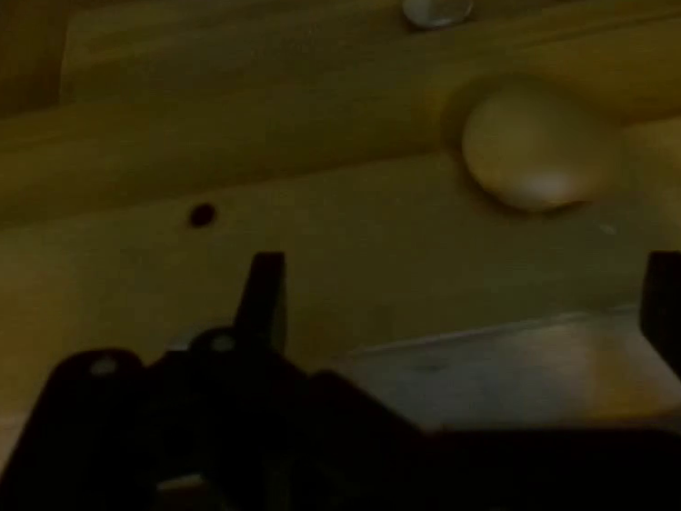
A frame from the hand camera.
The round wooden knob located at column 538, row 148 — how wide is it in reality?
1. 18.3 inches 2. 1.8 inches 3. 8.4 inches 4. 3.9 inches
2.
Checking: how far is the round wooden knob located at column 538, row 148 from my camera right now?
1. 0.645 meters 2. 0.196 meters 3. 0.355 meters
2.
